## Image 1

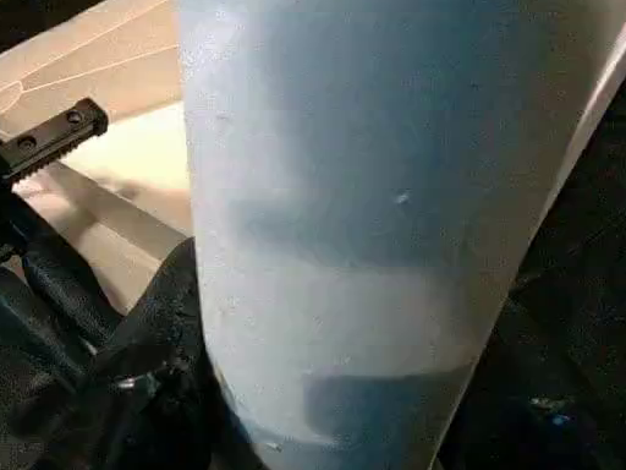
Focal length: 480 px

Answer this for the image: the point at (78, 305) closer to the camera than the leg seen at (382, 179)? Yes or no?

no

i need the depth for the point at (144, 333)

7.0 centimeters

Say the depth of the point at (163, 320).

7.2 centimeters

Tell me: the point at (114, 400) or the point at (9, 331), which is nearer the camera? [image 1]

the point at (114, 400)

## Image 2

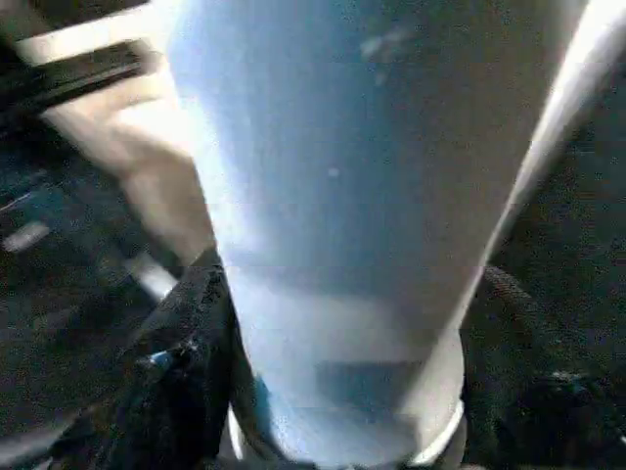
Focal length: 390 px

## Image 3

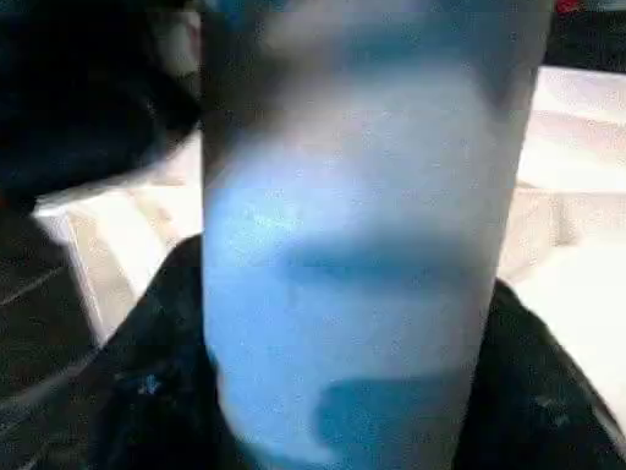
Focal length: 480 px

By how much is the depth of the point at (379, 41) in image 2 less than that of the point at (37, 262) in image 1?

15.1 centimeters

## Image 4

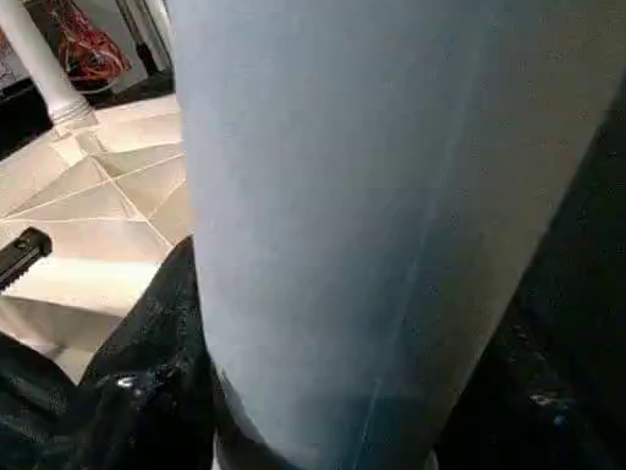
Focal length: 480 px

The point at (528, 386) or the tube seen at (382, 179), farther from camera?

the point at (528, 386)

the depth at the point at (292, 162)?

4.7 centimeters

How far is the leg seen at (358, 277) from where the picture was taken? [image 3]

6.2 centimeters

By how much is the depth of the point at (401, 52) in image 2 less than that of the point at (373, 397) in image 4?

2.8 centimeters

